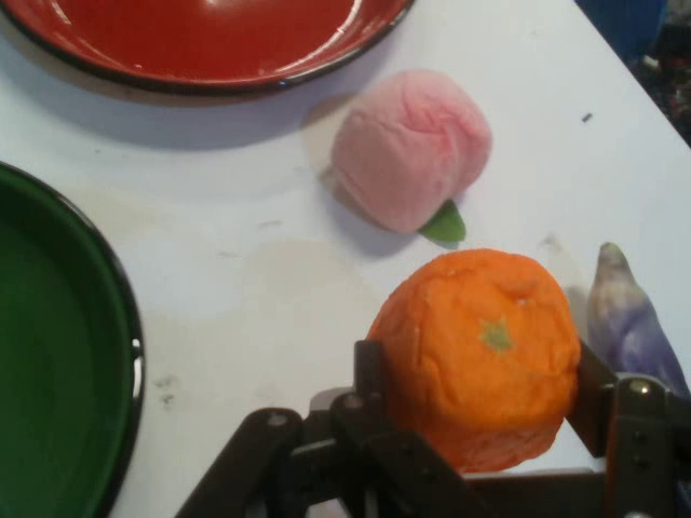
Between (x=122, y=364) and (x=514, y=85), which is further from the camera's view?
(x=514, y=85)

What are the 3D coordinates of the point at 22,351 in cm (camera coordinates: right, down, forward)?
(-12.6, 3.6, 25.7)

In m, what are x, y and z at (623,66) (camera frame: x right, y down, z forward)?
(0.168, -0.116, 0.399)

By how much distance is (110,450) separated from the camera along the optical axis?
9.08 inches

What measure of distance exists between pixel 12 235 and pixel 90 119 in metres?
0.08

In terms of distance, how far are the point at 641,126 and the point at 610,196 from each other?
0.06 metres

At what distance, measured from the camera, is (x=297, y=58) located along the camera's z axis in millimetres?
357

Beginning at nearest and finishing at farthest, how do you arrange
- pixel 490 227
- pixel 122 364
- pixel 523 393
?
pixel 523 393 → pixel 122 364 → pixel 490 227

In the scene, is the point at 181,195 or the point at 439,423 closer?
the point at 439,423

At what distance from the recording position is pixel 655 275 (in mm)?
334

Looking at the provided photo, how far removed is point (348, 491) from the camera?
0.417 ft

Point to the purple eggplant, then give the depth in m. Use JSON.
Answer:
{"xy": [626, 317], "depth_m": 0.294}

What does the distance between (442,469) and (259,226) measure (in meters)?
0.23

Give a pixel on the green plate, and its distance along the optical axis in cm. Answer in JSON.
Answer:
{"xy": [55, 356], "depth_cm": 25.7}

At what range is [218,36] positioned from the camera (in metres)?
0.36

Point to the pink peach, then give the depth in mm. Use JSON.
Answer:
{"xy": [410, 148], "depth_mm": 278}

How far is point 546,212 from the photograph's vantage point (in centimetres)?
34.2

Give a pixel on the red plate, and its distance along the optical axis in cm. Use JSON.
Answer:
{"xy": [204, 37], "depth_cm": 35.5}

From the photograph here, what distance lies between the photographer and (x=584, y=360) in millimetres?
159

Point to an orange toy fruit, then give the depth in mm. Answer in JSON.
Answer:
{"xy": [481, 351], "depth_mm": 152}

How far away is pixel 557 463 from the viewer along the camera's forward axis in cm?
28.3

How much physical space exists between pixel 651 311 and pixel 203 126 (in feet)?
0.77
